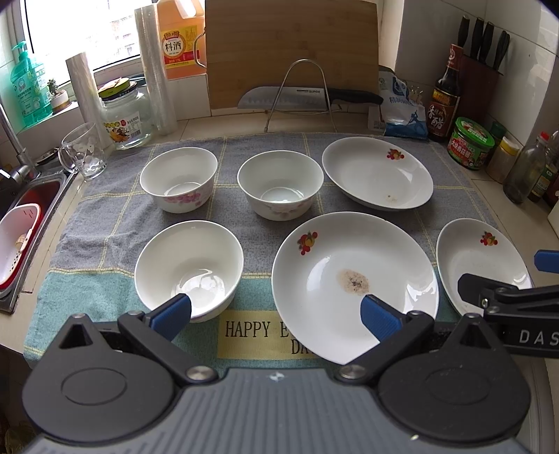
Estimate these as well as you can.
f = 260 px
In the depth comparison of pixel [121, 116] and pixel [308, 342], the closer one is pixel [308, 342].
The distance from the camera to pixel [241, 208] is 35.7 centimetres.
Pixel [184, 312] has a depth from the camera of 12.7 centimetres.
